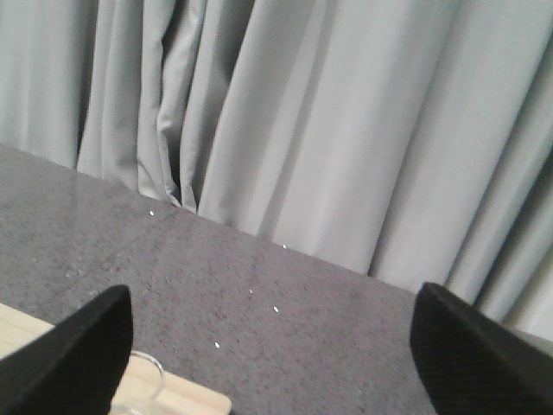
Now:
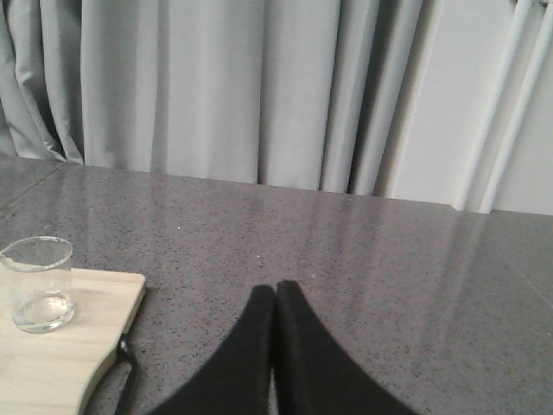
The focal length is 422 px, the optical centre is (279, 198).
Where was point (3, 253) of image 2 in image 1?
hidden
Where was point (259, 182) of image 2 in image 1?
[370, 274]
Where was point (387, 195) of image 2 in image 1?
[522, 327]
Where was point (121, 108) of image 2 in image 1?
[245, 167]
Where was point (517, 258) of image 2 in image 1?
out of view
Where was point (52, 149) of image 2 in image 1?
[171, 193]
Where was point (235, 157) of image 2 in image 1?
[349, 242]
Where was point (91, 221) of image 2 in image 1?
[189, 294]
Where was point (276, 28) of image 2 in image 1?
[428, 116]
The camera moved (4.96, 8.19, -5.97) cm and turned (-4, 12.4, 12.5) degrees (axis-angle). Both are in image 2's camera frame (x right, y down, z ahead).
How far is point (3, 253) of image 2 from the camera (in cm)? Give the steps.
Same point in image 1: hidden, so can't triangulate
Estimated depth ≈ 32.0 cm
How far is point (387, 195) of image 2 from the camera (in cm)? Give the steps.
Same point in image 1: (522, 327)
Lens distortion: small
Without the rotation = (522, 327) rotated by (4, -12.4, -12.5) degrees = (427, 245)
Disparity in y = 245 - 195 = 50 px
Pixels from centre = 245 - 198 = 47 px
Depth = (focal length × move down - pixels from centre × move ahead) / disparity = (422 × 8.19 - 47 × (-5.97)) / 50 = (3456.18 - (-280.59)) / 50 = 3736.77 / 50 = 74.7 cm
